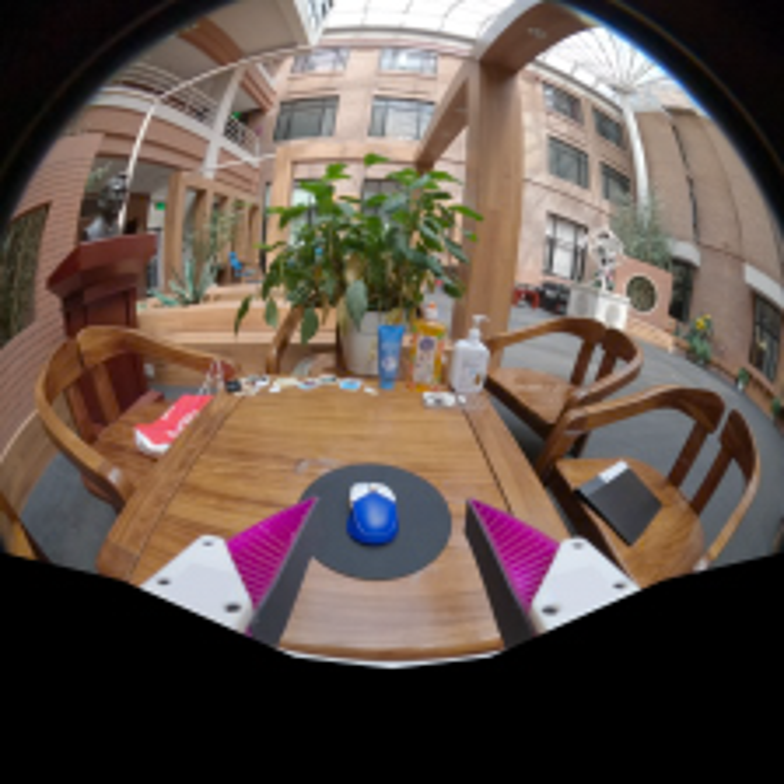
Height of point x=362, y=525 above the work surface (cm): 3.0
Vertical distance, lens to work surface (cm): 32.6
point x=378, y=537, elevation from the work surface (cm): 2.1
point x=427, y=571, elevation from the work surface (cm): 0.0
